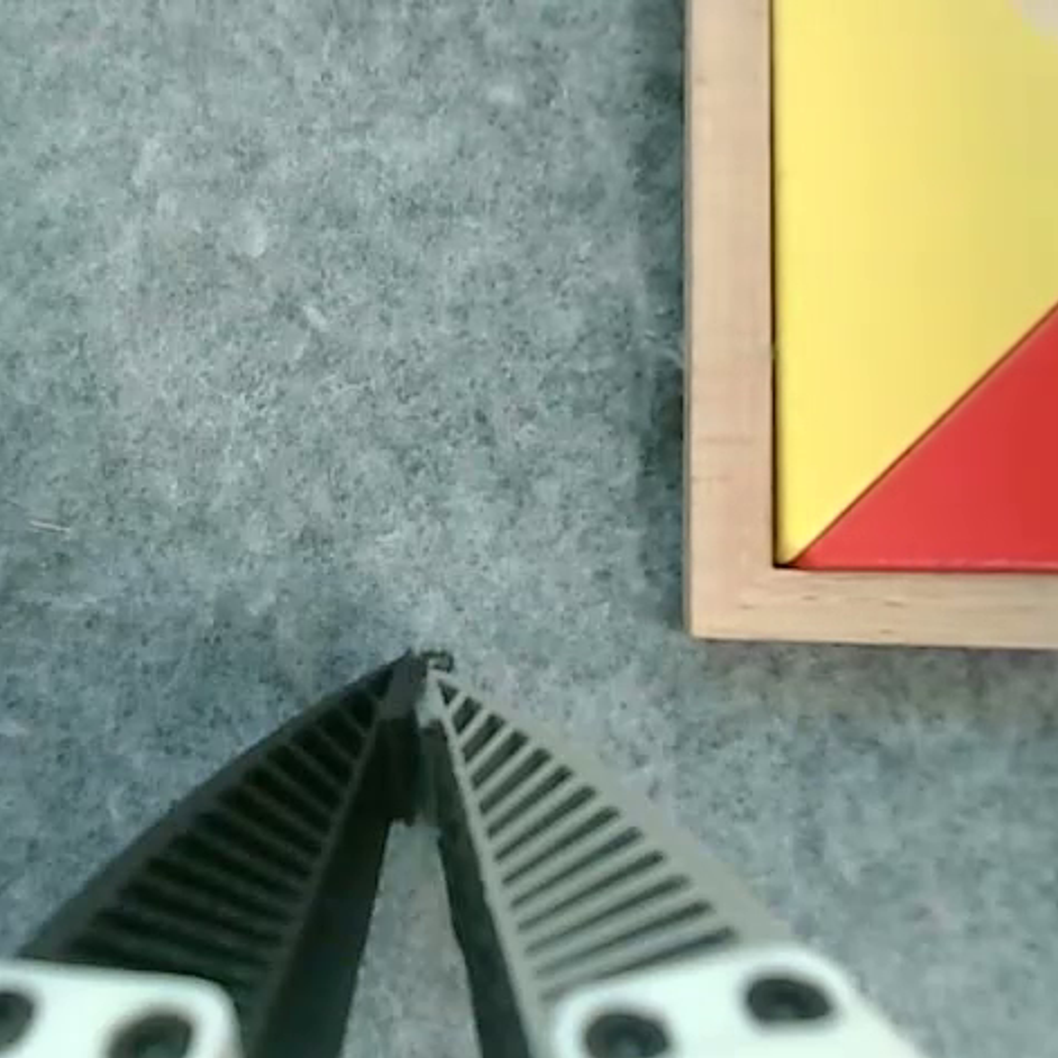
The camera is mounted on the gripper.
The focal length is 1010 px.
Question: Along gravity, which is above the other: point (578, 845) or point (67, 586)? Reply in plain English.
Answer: Point (578, 845) is higher.

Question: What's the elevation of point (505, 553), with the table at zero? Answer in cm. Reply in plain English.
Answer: It's 0.0 cm up.

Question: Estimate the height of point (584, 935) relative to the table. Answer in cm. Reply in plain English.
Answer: Its height is 5.3 cm.

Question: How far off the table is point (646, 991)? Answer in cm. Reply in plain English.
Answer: It's 6.2 cm up.

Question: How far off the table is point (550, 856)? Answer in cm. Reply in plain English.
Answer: It's 4.5 cm up.

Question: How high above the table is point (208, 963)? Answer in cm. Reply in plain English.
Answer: Its height is 5.6 cm.

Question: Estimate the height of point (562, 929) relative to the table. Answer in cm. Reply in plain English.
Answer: Its height is 5.2 cm.

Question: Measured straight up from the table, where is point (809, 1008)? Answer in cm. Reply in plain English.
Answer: Its height is 6.0 cm.

